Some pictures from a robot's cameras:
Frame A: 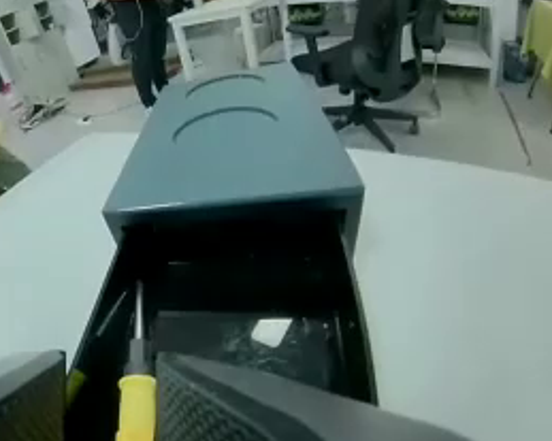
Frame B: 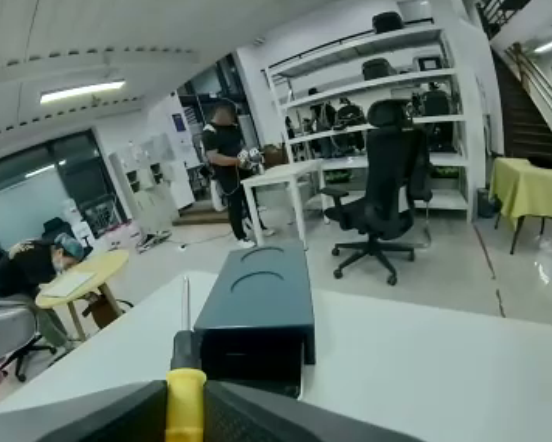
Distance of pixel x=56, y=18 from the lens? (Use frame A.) about 3.3m
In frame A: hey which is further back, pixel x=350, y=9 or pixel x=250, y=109 pixel x=350, y=9
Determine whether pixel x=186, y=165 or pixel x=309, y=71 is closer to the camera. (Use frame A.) pixel x=186, y=165
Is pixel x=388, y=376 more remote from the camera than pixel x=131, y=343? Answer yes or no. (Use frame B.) no
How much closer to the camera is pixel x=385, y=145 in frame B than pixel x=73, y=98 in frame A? 1.9m
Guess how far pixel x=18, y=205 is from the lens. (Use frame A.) about 0.3m
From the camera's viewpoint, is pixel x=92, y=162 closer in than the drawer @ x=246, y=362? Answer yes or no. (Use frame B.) no
